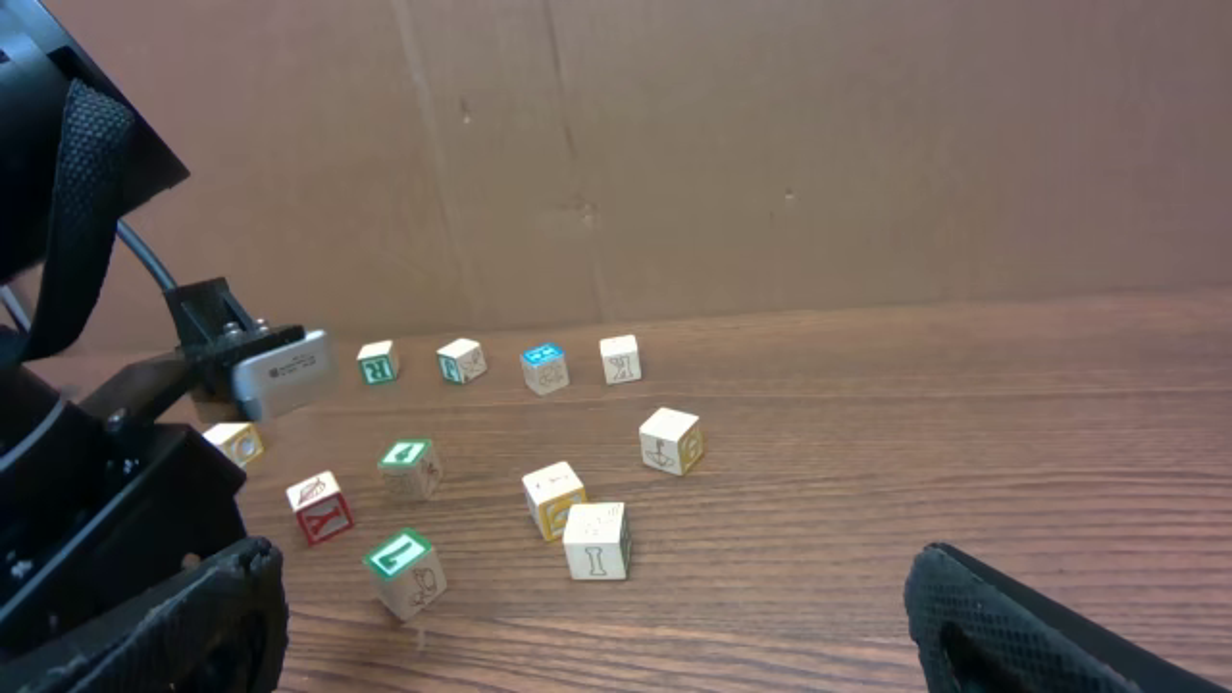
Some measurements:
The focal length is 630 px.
For my lab report, what is the width of the green-faced cube at (412, 470)? Tell me briefly.
A gripper closing on the green-faced cube at (412, 470) needs an opening of about 3.7 cm.

Say how far the green-faced cube at (412, 470) is from the yellow-sided cube at (553, 484). Tell me briefly.
The green-faced cube at (412, 470) and the yellow-sided cube at (553, 484) are 10.8 cm apart.

What's the z-distance of the wooden cube at (405, 561) from the camera? Tell me briefly.
In this image, the depth of the wooden cube at (405, 561) is roughly 33.2 cm.

Give me the depth of the green-faced cube at (412, 470). Tell me briefly.
The green-faced cube at (412, 470) has a depth from the camera of 41.7 cm.

